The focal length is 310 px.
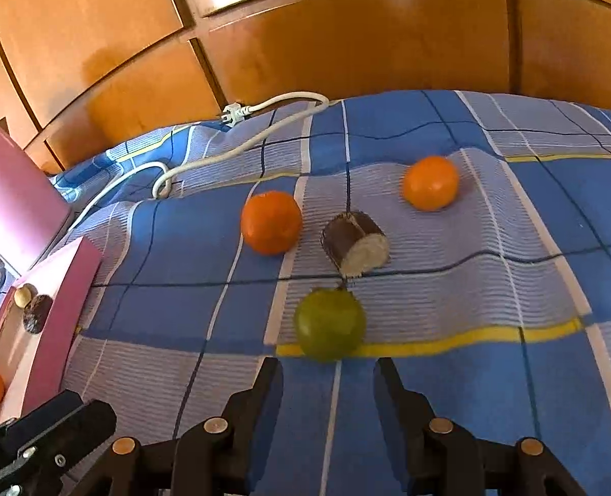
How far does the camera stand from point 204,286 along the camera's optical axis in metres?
0.20

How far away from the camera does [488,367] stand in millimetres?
113

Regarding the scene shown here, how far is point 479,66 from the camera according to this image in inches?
11.80

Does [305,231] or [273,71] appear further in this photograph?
[273,71]

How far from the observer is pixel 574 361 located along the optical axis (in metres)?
0.10

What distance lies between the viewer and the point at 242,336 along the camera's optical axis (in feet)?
0.55

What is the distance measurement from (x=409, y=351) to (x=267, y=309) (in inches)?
3.23

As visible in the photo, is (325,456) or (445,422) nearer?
(445,422)

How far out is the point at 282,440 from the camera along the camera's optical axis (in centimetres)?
11.9

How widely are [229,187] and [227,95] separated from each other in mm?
198

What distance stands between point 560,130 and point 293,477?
362 millimetres

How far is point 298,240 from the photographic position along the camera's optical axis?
0.680 feet

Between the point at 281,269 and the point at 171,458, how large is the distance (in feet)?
0.46

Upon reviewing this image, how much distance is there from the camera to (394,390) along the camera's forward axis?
0.09 m

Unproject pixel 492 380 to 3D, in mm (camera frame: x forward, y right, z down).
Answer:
(109, 80, 56)

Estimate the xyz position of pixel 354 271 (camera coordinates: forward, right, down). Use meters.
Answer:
(0.168, 0.026, 0.013)

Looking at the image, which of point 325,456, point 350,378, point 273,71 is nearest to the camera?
point 325,456
